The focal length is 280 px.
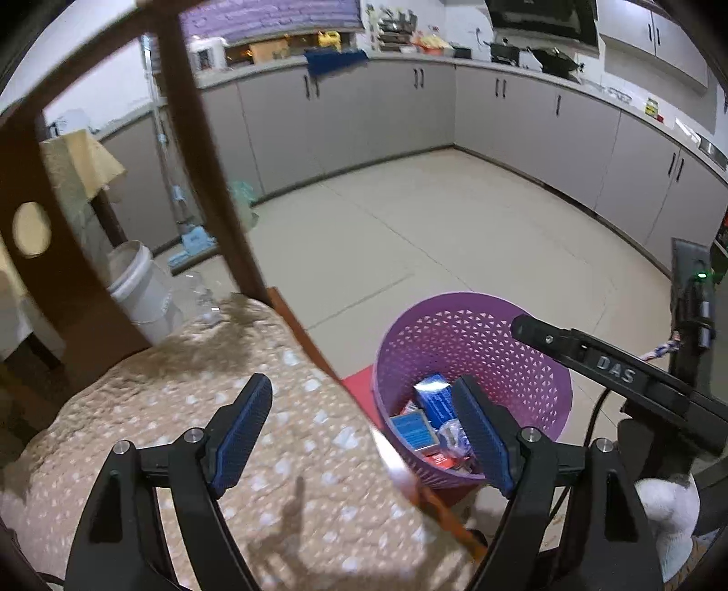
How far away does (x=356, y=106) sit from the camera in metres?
1.327

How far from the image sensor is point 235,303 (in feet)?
0.917

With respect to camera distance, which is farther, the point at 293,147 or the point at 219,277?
the point at 293,147

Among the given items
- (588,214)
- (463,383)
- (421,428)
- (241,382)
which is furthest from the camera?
(588,214)

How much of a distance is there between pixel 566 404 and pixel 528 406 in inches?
3.60

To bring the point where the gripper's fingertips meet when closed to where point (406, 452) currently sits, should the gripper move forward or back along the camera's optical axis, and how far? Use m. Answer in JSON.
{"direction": "forward", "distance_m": 0.069}

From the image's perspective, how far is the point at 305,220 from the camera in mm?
1256

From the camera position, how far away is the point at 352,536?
14.5 centimetres

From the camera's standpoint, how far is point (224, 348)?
0.894ft

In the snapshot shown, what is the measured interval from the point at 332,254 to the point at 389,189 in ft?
2.027

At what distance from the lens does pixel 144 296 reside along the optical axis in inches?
25.87

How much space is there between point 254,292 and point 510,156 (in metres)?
1.980

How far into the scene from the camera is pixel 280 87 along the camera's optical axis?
40.86 inches

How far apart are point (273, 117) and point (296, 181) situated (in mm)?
414

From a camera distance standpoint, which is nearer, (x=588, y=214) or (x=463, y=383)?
(x=463, y=383)

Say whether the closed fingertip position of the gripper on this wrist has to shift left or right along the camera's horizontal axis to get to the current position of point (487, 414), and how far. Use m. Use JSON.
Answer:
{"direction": "right", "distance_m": 0.042}

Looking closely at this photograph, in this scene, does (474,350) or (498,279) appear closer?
(474,350)

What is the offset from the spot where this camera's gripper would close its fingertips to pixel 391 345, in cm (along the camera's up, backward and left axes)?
(-1.2, -16.9, -3.2)

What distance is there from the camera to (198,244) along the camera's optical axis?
3.488 feet

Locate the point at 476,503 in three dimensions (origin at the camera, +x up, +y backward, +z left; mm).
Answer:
(-451, -467, -256)

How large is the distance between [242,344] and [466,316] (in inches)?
10.55

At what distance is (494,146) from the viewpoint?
5.295 feet

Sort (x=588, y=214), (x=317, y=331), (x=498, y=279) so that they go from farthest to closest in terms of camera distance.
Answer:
(x=588, y=214), (x=498, y=279), (x=317, y=331)

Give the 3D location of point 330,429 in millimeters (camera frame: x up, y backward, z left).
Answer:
(-101, -204, 25)

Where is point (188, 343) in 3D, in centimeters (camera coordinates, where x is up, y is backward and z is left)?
(-4.8, -27.4, 20.0)

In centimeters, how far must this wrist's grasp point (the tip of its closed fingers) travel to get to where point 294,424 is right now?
11.7

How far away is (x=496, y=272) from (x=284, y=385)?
36.73 inches
